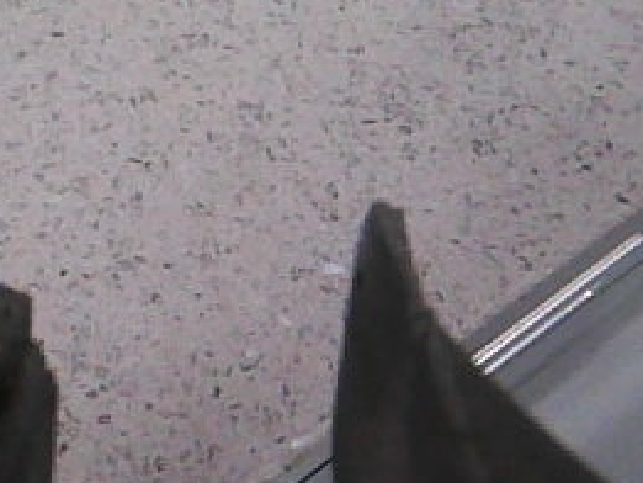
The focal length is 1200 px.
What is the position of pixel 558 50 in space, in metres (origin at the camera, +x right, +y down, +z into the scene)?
(0.065, -0.053, 0.336)

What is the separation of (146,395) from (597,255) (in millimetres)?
122

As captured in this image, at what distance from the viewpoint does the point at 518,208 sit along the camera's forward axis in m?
0.313

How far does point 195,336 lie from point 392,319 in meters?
0.170

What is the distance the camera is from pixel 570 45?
0.338 metres

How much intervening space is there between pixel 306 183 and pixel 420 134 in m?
0.034

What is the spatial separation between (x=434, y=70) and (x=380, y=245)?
20.3 centimetres

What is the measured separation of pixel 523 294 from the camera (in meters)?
0.303

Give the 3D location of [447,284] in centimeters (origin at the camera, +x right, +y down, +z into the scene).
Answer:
(3.0, 1.0, 30.0)

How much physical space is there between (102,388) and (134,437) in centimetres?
1.3

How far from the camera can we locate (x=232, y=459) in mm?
274

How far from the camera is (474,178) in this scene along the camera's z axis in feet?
1.031

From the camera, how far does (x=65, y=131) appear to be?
299 mm

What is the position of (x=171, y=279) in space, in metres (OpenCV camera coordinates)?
(-0.036, 0.009, 0.288)

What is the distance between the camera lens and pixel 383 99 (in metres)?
0.320

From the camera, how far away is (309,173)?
30.6 cm

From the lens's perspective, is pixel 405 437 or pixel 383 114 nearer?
pixel 405 437

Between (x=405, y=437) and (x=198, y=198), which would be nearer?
(x=405, y=437)

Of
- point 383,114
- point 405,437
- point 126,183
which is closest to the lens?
point 405,437

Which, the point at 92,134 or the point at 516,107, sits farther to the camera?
the point at 516,107

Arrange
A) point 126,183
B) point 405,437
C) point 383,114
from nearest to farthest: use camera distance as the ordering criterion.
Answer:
point 405,437 → point 126,183 → point 383,114

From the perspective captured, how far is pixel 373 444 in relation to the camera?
118 millimetres

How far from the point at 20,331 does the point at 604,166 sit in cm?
23.7
